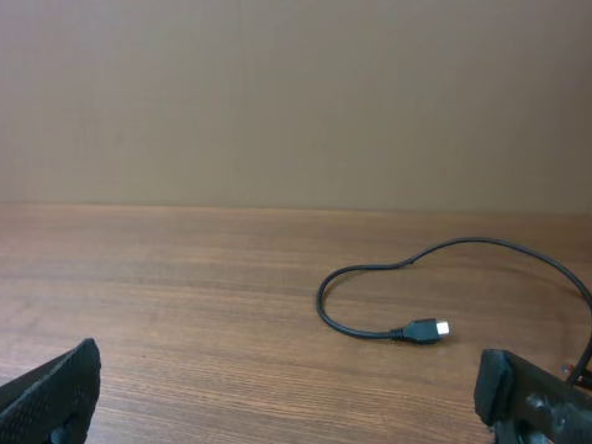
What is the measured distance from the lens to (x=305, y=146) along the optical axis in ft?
1.976

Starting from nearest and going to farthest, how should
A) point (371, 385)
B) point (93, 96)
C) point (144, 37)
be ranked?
point (371, 385) → point (144, 37) → point (93, 96)

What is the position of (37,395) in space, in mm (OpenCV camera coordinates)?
(-47, 31, 72)

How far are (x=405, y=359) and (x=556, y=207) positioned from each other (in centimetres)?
38.7

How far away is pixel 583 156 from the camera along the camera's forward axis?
0.532 meters

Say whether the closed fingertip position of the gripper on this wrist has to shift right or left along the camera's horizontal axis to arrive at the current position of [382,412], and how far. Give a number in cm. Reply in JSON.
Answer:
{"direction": "right", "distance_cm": 6.5}

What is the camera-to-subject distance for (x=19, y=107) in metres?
0.671

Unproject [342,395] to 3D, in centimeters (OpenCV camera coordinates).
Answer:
(3.6, 13.5, 31.1)

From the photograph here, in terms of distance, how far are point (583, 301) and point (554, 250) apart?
0.099m

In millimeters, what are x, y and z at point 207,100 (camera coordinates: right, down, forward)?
(-133, -183, 601)

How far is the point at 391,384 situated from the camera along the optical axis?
318mm

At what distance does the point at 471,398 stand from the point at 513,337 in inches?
3.48

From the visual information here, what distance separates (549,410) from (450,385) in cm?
26.9

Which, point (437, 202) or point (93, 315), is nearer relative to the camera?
point (93, 315)

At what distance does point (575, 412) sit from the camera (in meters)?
0.066

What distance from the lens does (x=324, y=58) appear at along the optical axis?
0.543 meters

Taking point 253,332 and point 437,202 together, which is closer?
point 253,332

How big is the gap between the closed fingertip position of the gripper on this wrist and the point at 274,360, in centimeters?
27.0

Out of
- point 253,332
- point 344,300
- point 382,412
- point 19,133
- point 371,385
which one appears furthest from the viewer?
point 19,133

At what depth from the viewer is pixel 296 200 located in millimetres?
645

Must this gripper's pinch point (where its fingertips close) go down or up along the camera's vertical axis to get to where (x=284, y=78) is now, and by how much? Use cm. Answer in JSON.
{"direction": "up", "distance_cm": 23.8}

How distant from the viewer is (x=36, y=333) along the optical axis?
40.3 cm

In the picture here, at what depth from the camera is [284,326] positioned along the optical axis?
39.0cm

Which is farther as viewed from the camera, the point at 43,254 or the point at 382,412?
the point at 43,254

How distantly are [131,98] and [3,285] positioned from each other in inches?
12.66

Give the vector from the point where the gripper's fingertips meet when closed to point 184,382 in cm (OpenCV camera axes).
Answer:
(-9.3, 10.0, 23.8)

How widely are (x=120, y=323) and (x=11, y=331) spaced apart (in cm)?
11.5
